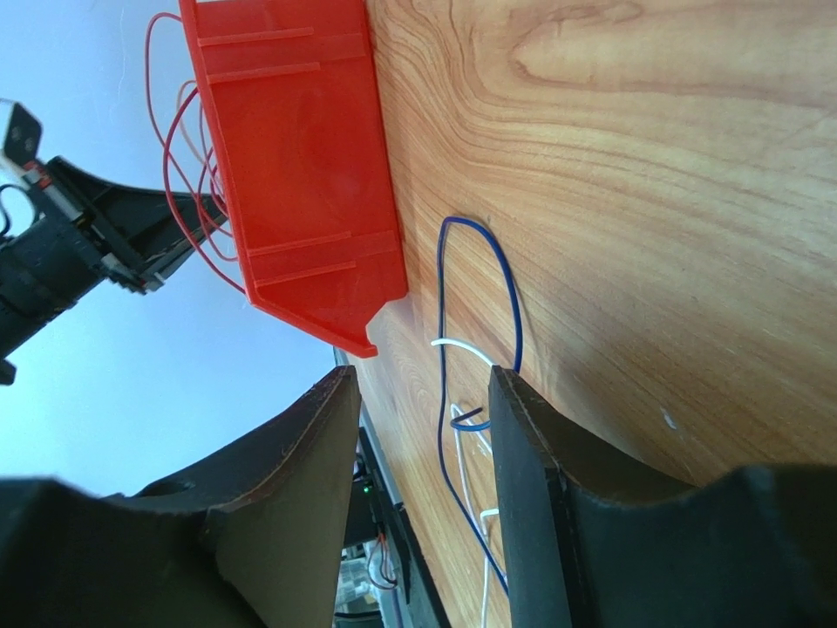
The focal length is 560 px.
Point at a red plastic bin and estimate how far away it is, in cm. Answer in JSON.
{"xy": [281, 51], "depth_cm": 24.5}
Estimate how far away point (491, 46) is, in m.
0.143
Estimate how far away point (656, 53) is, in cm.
8.8
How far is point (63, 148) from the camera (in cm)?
64.0
